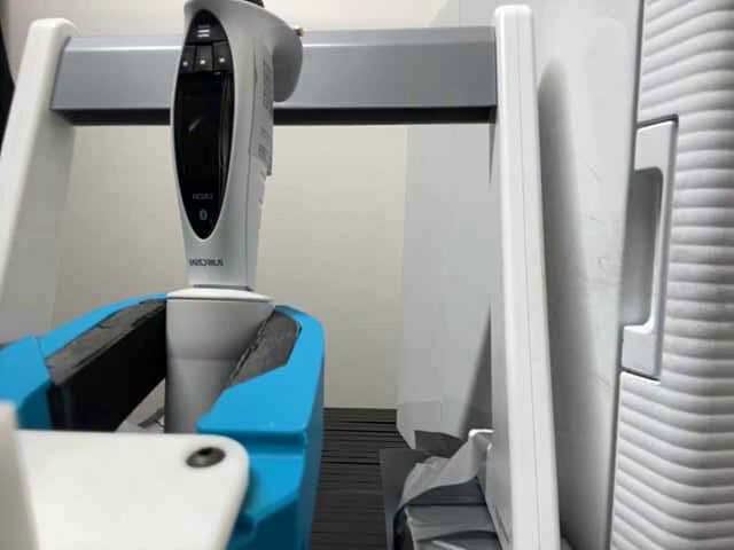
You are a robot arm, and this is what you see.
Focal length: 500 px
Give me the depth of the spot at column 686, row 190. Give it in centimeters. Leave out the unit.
20.3

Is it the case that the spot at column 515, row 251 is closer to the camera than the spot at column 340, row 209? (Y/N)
Y

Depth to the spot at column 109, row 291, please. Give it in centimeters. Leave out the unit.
93.3

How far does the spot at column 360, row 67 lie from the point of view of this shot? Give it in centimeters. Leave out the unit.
27.2

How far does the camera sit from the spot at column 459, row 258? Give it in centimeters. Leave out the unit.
39.4

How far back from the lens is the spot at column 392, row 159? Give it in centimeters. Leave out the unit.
92.0

